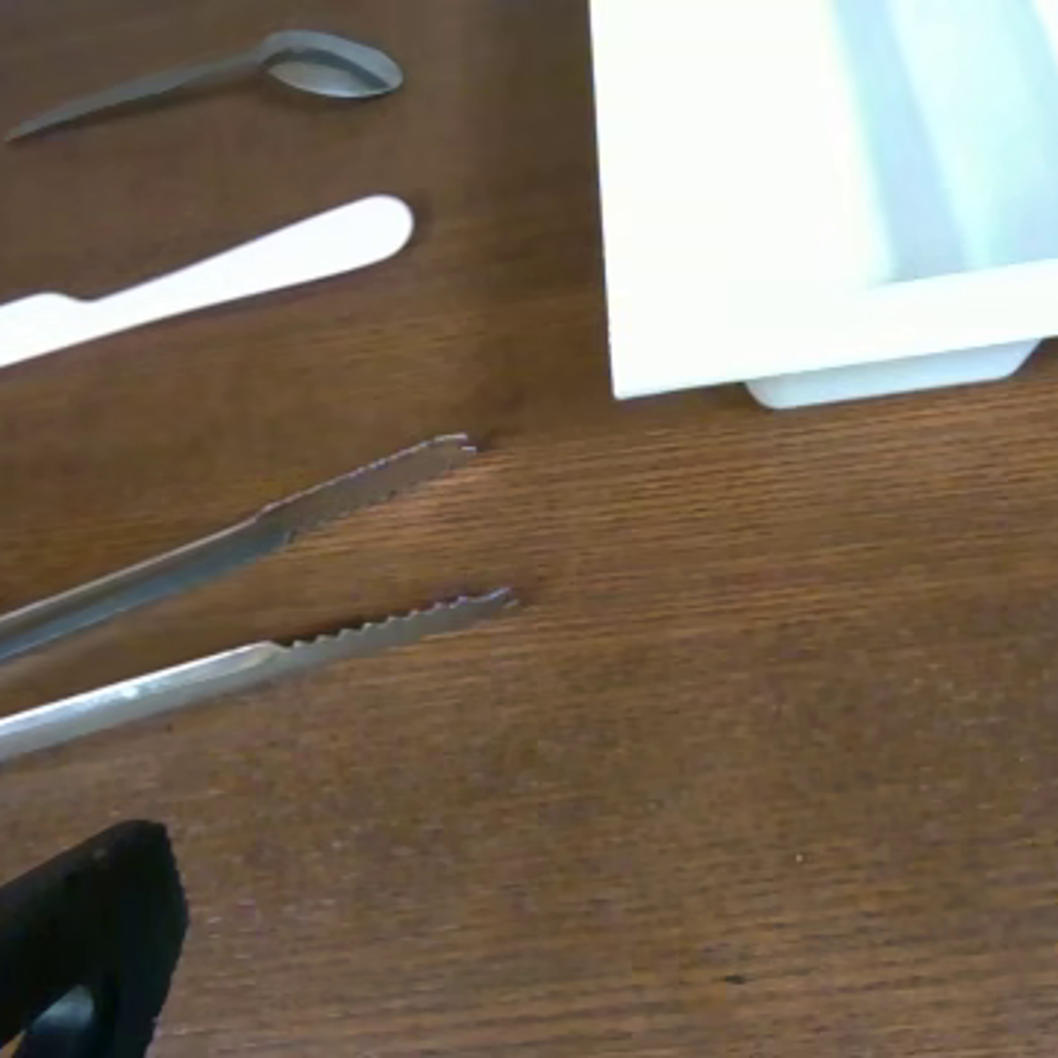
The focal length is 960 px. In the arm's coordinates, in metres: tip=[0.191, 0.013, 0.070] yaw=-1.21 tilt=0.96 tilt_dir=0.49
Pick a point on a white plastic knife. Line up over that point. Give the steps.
White plastic knife: at (354, 236)
Going straight down, the gripper lands at: (706, 941)
Error right in the picture ≈ -0.090 m
Error up in the picture ≈ 0.174 m
Picture right, in the arm's axes = (cos(yaw), sin(yaw)) = (cos(-1.21), sin(-1.21)) = (0.353, -0.936)
Picture up, in the arm's axes = (-sin(yaw), cos(yaw)) = (0.936, 0.353)
Move = error right × picture right + error up × picture up = -0.090 × (0.353, -0.936) + 0.174 × (0.936, 0.353) = (0.131, 0.146) m
Goal = tip + move = (0.191, 0.013) + (0.131, 0.146) = (0.322, 0.159) m
Distance to move = √(0.131² + 0.146²) = 0.196 m
Lined up already (within 0.02 m)? 0.196 ≥ 0.02, so no
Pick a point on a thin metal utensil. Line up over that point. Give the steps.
Thin metal utensil: at (257, 662)
Going straight down, the gripper lands at: (706, 941)
Error right in the picture ≈ -0.095 m
Error up in the picture ≈ 0.055 m
Picture right, in the arm's axes = (cos(yaw), sin(yaw)) = (cos(-1.21), sin(-1.21)) = (0.353, -0.936)
Picture up, in the arm's axes = (-sin(yaw), cos(yaw)) = (0.936, 0.353)
Move = error right × picture right + error up × picture up = -0.095 × (0.353, -0.936) + 0.055 × (0.936, 0.353) = (0.018, 0.108) m
Goal = tip + move = (0.191, 0.013) + (0.018, 0.108) = (0.209, 0.121) m
Distance to move = √(0.018² + 0.108²) = 0.109 m
Lined up already (within 0.02 m)? 0.109 ≥ 0.02, so no
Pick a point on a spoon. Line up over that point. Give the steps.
Spoon: at (333, 69)
Going straight down, the gripper lands at: (706, 941)
Error right in the picture ≈ -0.108 m
Error up in the picture ≈ 0.244 m
Picture right, in the arm's axes = (cos(yaw), sin(yaw)) = (cos(-1.21), sin(-1.21)) = (0.353, -0.936)
Picture up, in the arm's axes = (-sin(yaw), cos(yaw)) = (0.936, 0.353)
Move = error right × picture right + error up × picture up = -0.108 × (0.353, -0.936) + 0.244 × (0.936, 0.353) = (0.190, 0.187) m
Goal = tip + move = (0.191, 0.013) + (0.190, 0.187) = (0.381, 0.200) m
Distance to move = √(0.190² + 0.187²) = 0.267 m
Lined up already (within 0.02 m)? 0.267 ≥ 0.02, so no
